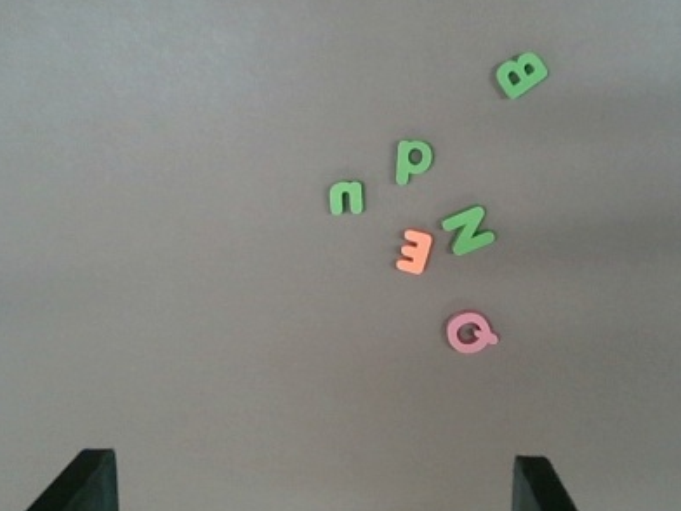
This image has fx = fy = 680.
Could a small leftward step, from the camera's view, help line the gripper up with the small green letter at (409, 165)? no
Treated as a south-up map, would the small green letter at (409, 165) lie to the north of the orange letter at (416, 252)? no
